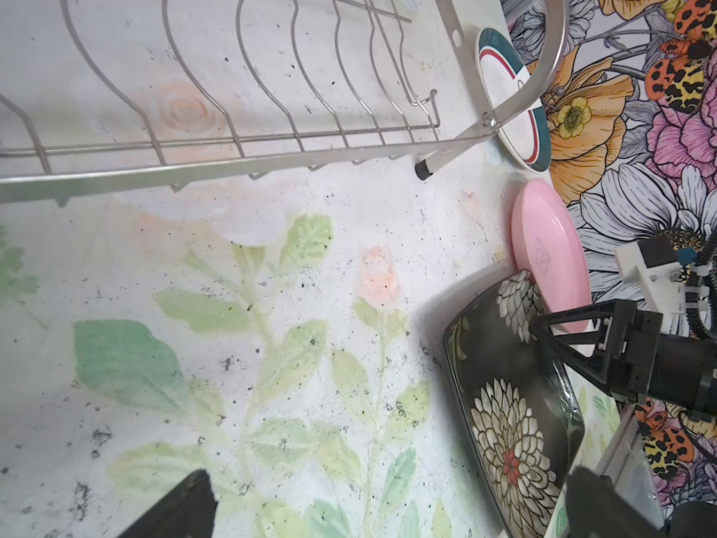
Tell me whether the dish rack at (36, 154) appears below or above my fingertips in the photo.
Above.
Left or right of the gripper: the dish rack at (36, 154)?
Left.
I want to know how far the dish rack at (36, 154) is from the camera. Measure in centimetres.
15.1cm.
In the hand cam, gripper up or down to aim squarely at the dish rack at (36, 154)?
Up.
